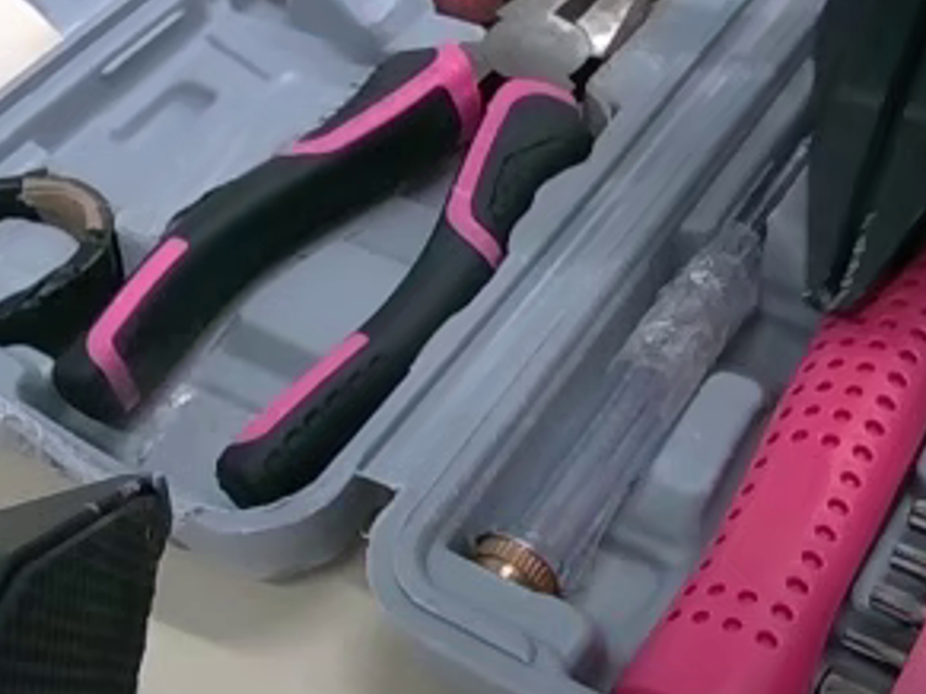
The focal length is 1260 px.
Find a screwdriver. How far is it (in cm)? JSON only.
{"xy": [704, 304], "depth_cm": 20.2}
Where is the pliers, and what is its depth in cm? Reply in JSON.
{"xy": [507, 97], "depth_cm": 23.9}
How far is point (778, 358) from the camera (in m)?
0.207
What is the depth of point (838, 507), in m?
0.173
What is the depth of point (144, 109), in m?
0.266
